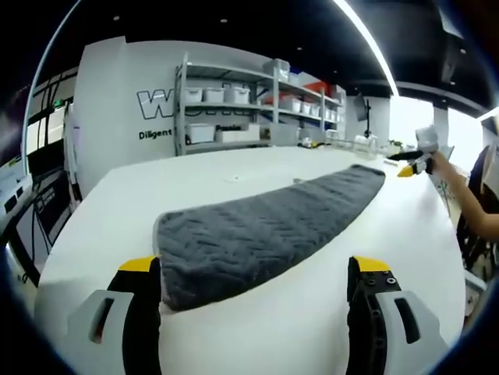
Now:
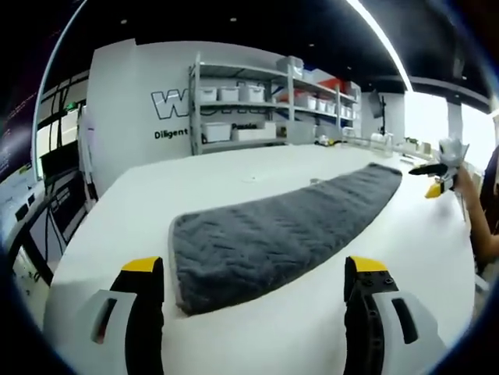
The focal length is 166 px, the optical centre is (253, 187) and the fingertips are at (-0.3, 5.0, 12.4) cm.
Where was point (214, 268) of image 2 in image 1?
[198, 264]
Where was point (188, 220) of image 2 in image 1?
[172, 218]
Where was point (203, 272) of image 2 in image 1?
[188, 268]
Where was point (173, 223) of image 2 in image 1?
[157, 221]
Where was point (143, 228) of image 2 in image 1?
[127, 227]
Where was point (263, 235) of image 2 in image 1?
[246, 232]
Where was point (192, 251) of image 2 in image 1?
[177, 248]
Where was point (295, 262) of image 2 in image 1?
[279, 257]
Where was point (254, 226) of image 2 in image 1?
[238, 223]
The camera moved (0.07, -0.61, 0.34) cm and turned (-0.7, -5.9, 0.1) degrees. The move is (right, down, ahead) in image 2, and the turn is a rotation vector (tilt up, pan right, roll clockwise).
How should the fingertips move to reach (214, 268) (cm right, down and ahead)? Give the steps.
Same point in image 1: (198, 264)
Lens distortion: too large to triangulate
Depth by eye ≈ 14.6 cm
Right of the camera ≈ -3.8 cm
Down from the camera ≈ 7.9 cm
From the fingertips = (right, down, depth) - fingertips = (-3.8, 7.9, 14.6) - (-0.3, 5.0, 12.4) = (-3.5, 2.9, 2.2) cm
Is that point where the fingertips would close? no
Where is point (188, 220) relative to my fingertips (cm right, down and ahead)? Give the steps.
Same point in image 1: (172, 218)
Lens distortion: small
Without the rotation = (172, 218) rotated by (0.7, 5.9, -0.1) degrees = (192, 215)
Parallax in y = 215 - 220 = -5 px, too small to triangulate
Depth by eye ≈ 23.2 cm
Right of the camera ≈ -9.7 cm
Down from the camera ≈ 4.9 cm
From the fingertips = (right, down, depth) - fingertips = (-9.7, 4.9, 23.2) - (-0.3, 5.0, 12.4) = (-9.4, -0.1, 10.8) cm
Is that point where the fingertips would close? no
